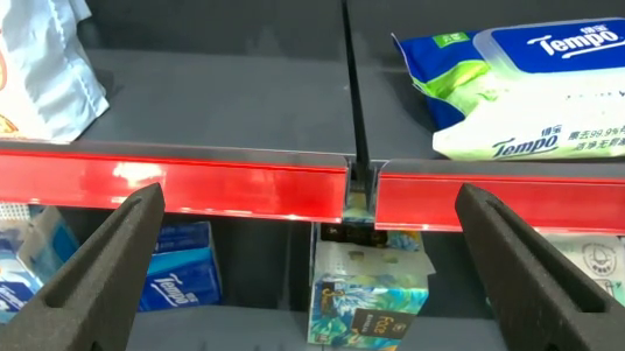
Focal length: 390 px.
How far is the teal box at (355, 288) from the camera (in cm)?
45.1
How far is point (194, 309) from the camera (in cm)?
61.8
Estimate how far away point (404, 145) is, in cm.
26.0
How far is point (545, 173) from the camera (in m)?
0.239
